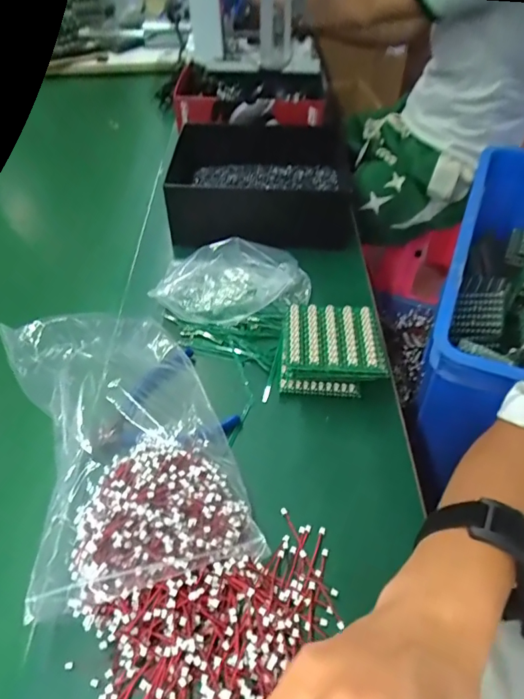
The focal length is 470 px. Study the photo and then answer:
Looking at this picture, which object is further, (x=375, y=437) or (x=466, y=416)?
(x=466, y=416)

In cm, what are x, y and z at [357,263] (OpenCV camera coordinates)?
(13.2, -11.9, 65.2)

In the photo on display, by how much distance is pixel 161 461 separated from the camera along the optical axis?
37.3 cm

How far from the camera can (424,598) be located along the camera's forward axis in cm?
22.5

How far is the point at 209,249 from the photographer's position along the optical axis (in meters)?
0.535

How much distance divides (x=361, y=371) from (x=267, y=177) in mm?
378

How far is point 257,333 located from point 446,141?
0.918 metres

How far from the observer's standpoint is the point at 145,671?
309mm

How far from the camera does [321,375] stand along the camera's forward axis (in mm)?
447

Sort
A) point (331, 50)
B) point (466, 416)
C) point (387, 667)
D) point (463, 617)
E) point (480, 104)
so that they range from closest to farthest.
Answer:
1. point (387, 667)
2. point (463, 617)
3. point (466, 416)
4. point (480, 104)
5. point (331, 50)

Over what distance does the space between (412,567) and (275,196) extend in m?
0.453

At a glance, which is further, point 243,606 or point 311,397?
point 311,397

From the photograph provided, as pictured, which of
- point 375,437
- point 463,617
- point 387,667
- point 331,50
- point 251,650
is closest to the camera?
point 387,667

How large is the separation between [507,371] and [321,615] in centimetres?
35.3

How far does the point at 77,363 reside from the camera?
0.363 m

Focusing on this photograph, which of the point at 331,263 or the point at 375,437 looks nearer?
the point at 375,437

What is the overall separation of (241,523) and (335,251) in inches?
15.62

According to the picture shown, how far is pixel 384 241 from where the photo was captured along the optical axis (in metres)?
1.253

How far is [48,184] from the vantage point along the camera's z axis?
1259mm

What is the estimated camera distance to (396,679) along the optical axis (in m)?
0.181

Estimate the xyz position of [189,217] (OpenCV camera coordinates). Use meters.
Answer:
(-0.094, -0.171, 0.608)

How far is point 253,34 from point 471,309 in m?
0.794

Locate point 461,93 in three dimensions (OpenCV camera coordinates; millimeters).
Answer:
(450, -578, 1065)
